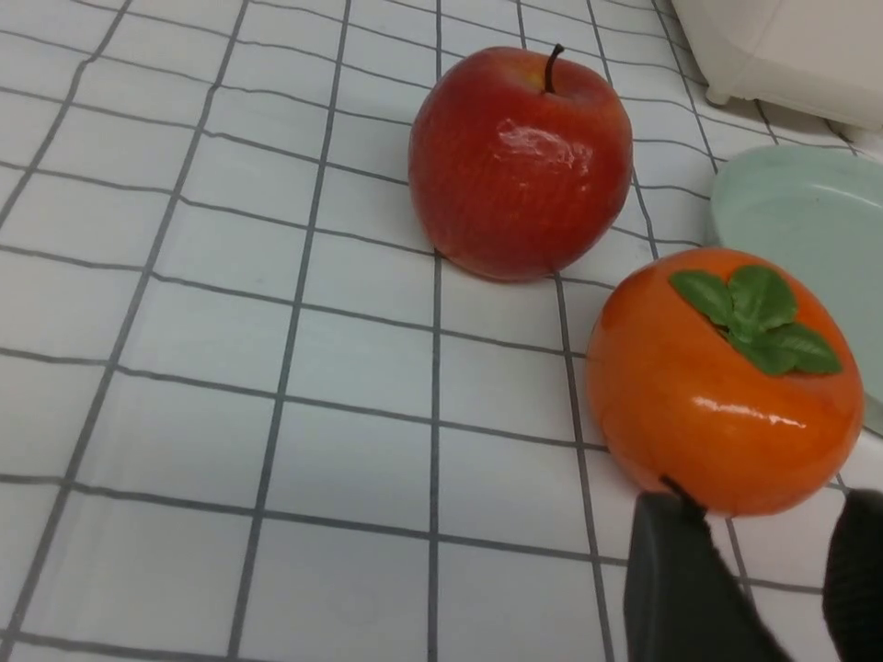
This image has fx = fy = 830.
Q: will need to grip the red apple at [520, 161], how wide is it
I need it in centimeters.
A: 7.5 cm.
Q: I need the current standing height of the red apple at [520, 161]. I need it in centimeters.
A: 7.0 cm.
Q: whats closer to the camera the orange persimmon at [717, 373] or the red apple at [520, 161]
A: The orange persimmon.
